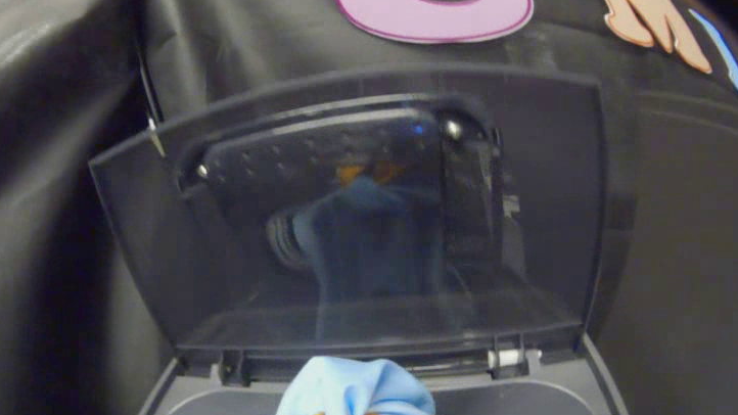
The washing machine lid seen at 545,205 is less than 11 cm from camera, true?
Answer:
no
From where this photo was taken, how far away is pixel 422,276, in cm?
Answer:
~20.5 cm
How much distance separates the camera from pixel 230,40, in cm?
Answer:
~39.5 cm
